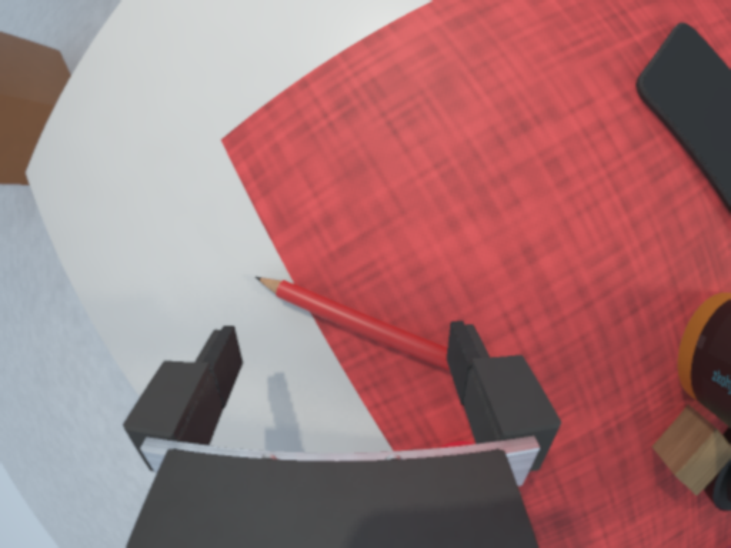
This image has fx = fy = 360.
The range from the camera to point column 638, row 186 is 15.0 centimeters.
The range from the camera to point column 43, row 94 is 85.8 centimeters.
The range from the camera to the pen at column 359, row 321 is 18.3 centimeters.
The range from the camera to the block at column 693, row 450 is 12.5 centimeters.
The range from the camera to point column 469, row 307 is 17.9 centimeters.
